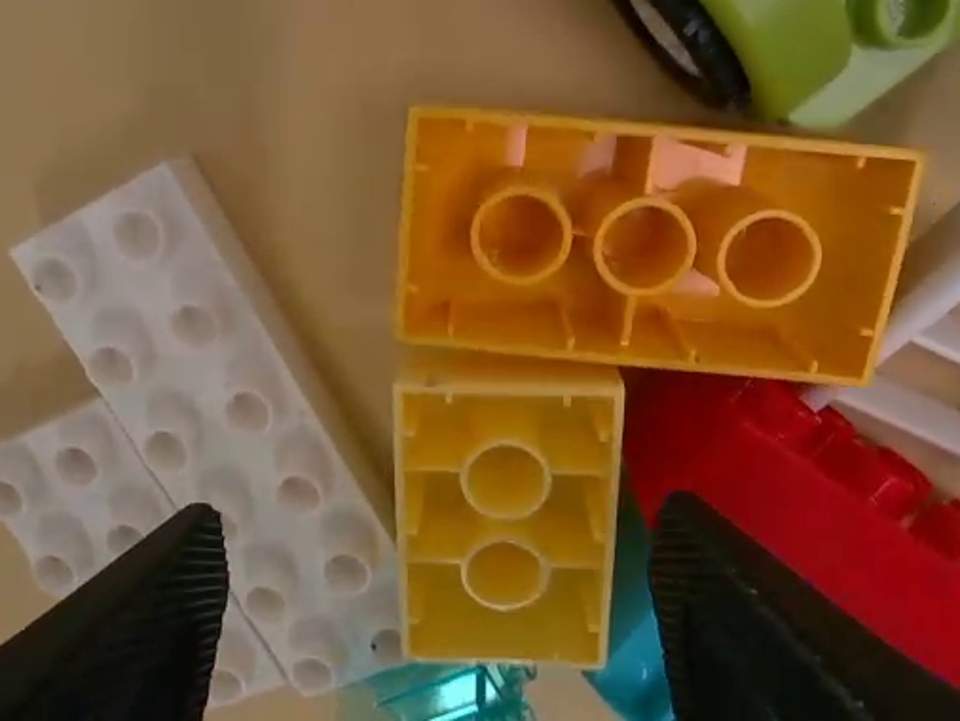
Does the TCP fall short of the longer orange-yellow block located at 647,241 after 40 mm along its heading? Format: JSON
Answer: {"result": false}
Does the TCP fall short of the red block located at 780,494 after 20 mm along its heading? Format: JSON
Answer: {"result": false}
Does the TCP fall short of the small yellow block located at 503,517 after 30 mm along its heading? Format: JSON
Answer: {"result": false}
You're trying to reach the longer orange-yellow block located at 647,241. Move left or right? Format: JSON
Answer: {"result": "right"}
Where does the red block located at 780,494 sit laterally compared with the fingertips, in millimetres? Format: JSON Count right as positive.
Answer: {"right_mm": 47}
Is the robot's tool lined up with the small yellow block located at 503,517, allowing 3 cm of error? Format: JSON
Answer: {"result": true}
